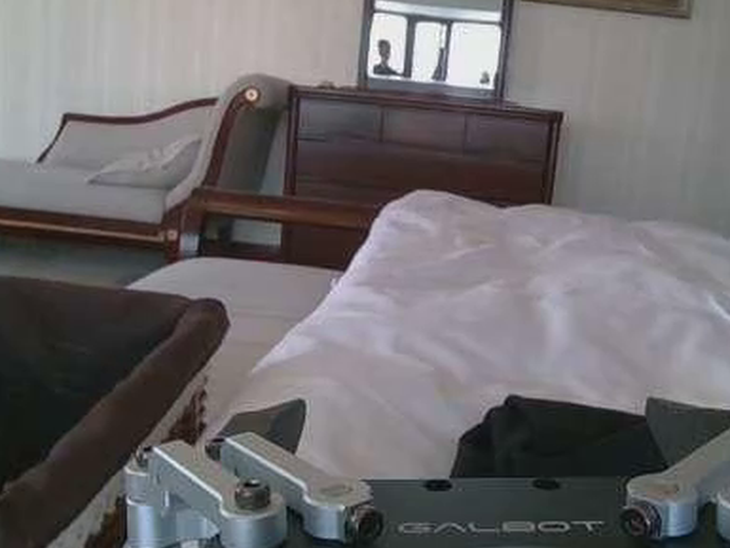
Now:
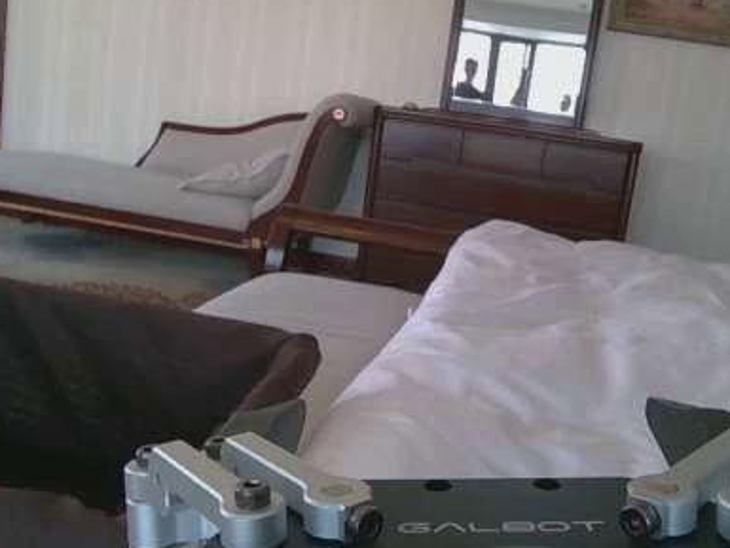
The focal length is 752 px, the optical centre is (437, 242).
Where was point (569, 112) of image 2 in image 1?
[489, 86]
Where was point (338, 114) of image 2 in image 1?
[251, 95]
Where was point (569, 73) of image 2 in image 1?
[486, 51]
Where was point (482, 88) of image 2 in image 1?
[399, 69]
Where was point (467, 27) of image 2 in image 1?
[380, 7]
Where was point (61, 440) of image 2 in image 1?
out of view
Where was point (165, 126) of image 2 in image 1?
[67, 117]
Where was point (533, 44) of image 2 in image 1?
[449, 23]
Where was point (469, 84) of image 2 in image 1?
[385, 65]
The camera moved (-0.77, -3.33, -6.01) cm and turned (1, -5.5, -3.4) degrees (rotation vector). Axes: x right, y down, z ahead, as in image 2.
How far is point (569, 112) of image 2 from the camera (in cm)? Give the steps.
Same point in image 1: (489, 86)
Lens distortion: small
With the camera's turn undone = (489, 86) rotated by (-1, 5.5, 3.4) degrees = (571, 103)
Disparity in y = 103 − 112 = -9 px, too small to triangulate
Depth by eye ≈ 355.8 cm
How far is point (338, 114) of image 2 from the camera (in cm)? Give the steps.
Same point in image 1: (251, 95)
Lens distortion: small
With the camera's turn undone = (251, 95) rotated by (-1, 5.5, 3.4) degrees = (335, 103)
Disparity in y = 103 − 114 = -11 px
Pixels from centre = 103 − 242 = -139 px
Depth = (focal length × move down − pixels from centre × move ahead) ÷ disparity = (752 × (-3.33) − (-139) × (-6.01)) ÷ (-11) = (-2504.16 − 835.39) ÷ (-11) = -3339.55 ÷ (-11) = 303.6 cm
